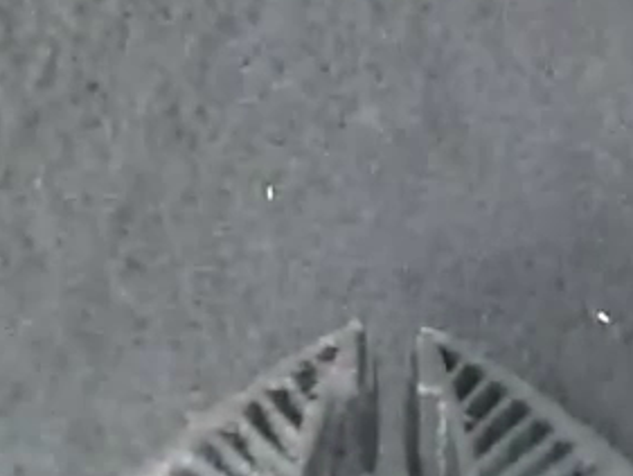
- Give an estimate of the distance between the surface at <586, 233> and the surface at <111, 152>.
A) 0.064 m
B) 0.030 m
C) 0.139 m
- A)
- Estimate the camera's range to the surface at <467, 41>.
A) 0.288 m
B) 0.134 m
C) 0.062 m
- B)
- What distance separates the surface at <111, 152> from the camera?
A) 0.090 m
B) 0.142 m
- B)
